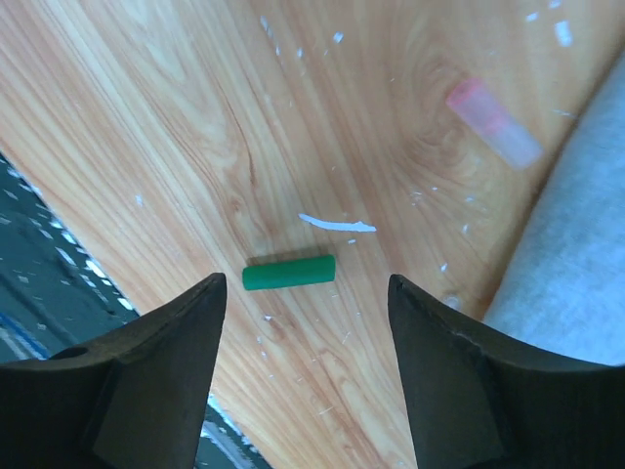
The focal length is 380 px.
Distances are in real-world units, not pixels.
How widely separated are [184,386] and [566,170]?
149 mm

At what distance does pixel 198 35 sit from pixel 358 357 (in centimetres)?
16.6

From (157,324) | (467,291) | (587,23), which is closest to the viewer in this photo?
(157,324)

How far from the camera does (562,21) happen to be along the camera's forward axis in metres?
0.13

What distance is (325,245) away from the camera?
0.17 metres

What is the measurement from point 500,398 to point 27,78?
0.580 feet

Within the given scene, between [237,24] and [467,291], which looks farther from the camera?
[467,291]

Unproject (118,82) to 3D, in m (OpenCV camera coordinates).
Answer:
(-0.071, -0.055, 0.139)

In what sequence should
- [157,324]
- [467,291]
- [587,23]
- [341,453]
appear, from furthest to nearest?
[341,453]
[467,291]
[587,23]
[157,324]

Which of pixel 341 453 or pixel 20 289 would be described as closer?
pixel 20 289

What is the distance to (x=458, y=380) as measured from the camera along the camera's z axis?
0.08 m

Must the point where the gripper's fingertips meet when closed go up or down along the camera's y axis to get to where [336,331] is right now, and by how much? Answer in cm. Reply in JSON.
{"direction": "down", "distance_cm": 3.1}

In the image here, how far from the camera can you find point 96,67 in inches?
5.38

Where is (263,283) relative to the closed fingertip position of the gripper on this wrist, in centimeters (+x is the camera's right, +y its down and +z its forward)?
(-1.5, 0.4, 2.4)

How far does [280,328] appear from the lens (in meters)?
0.19

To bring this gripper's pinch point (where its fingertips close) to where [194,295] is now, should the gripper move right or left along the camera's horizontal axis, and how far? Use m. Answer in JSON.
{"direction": "left", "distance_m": 0.029}

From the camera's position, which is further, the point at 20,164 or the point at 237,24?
the point at 20,164

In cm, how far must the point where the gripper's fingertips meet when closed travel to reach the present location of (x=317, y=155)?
5.1

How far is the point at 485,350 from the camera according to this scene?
0.08 m

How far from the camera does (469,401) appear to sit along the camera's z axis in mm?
75

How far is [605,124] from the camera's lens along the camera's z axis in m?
0.13

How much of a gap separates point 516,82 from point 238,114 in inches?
4.08

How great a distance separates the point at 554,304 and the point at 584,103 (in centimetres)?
7.8

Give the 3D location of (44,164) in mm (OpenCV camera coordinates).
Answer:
(-109, -28, 154)

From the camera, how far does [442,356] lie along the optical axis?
0.09m

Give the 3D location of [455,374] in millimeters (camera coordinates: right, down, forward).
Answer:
(31, 31, 81)

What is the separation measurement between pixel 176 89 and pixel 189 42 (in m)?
0.02
